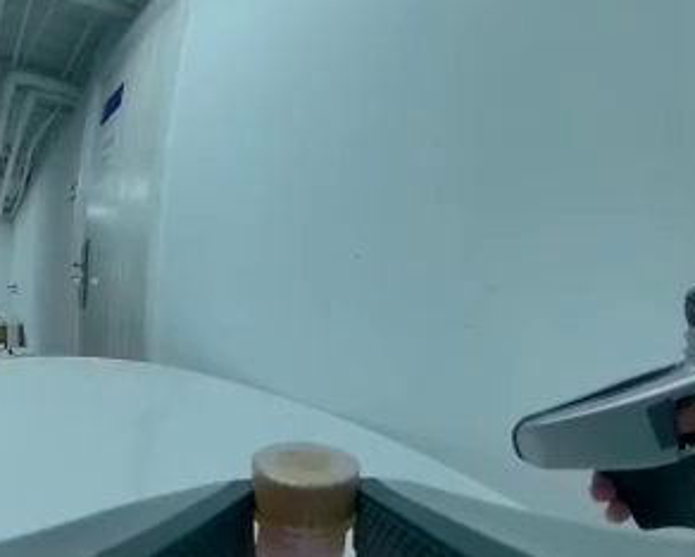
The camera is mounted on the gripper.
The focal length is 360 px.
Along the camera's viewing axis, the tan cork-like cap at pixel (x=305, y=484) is 9 centimetres out.
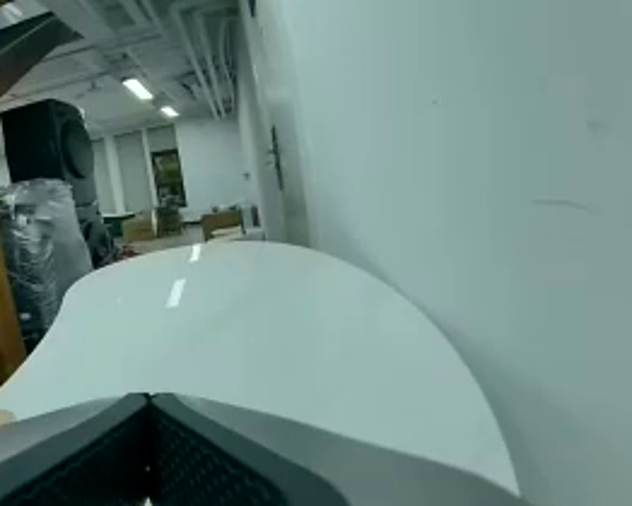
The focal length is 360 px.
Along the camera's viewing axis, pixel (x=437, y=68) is 37 centimetres out.
